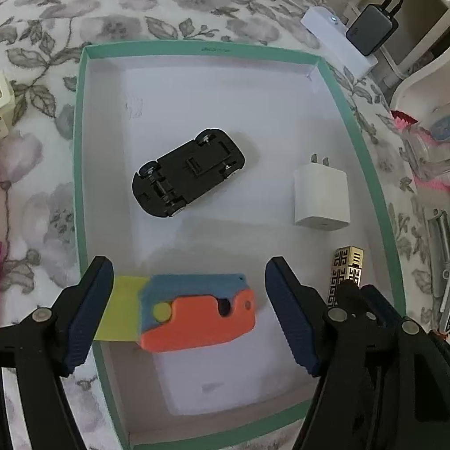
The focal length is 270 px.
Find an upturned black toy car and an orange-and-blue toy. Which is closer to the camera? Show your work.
Upturned black toy car: pixel (188, 178), depth ≈ 16.7 cm
Orange-and-blue toy: pixel (201, 316), depth ≈ 13.5 cm
Depths: 13.5 < 16.7
Answer: orange-and-blue toy
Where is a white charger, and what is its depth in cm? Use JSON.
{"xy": [321, 196], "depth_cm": 17.6}
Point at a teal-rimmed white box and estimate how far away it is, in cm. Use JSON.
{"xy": [197, 48], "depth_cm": 21.3}
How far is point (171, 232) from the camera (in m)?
0.18
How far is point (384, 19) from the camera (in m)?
0.21
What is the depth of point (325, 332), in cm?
6.9
